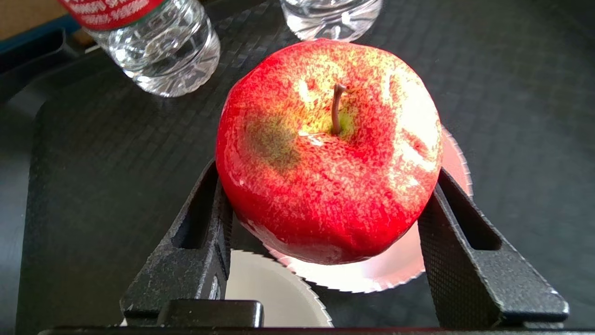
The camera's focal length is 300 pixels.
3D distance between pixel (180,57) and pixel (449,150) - 17.0 cm
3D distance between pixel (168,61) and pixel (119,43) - 2.8 cm
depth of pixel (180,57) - 19.1 cm
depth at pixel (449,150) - 15.1 cm
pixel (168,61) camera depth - 18.9 cm
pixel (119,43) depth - 17.2 cm
